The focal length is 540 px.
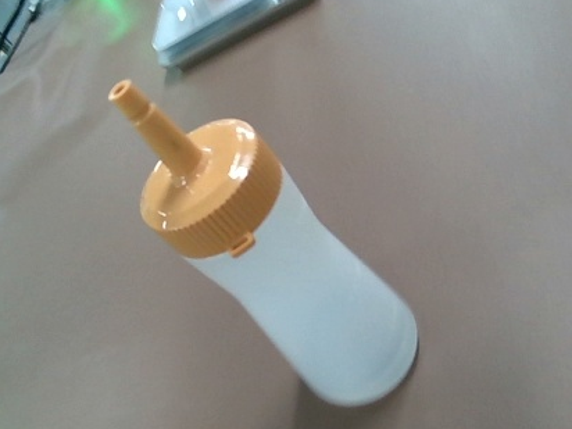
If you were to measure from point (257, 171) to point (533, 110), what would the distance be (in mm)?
234

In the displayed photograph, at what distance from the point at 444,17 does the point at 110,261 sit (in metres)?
0.35

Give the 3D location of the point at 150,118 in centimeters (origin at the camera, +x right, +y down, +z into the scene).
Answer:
(-4.5, -3.1, 18.0)

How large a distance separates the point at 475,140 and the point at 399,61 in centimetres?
12.3

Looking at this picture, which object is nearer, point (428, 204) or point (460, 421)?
point (460, 421)

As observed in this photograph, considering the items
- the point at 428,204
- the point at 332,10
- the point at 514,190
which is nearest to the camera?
the point at 514,190

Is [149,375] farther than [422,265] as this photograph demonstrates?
Yes

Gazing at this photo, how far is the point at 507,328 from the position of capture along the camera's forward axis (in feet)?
0.87

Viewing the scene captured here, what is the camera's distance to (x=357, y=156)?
0.40m

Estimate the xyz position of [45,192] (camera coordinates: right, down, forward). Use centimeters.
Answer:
(-28.2, -2.5, 63.2)

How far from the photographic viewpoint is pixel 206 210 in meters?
0.18

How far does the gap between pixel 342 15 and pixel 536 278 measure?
1.141 feet

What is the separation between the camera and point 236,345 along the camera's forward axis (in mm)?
347

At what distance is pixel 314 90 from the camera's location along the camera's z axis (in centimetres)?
47.8

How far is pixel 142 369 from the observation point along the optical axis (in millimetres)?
377

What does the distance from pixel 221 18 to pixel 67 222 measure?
270 millimetres

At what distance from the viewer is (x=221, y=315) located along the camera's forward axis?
37.0 centimetres

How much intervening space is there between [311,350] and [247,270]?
0.07 meters

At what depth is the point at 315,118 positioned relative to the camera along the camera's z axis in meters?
0.45

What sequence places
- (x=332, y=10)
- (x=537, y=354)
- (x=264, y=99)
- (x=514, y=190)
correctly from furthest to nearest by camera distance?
1. (x=332, y=10)
2. (x=264, y=99)
3. (x=514, y=190)
4. (x=537, y=354)

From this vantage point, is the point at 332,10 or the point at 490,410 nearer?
the point at 490,410

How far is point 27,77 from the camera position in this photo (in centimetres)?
93.3

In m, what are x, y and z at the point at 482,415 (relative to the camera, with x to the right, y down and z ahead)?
(0.093, 0.095, 0.245)
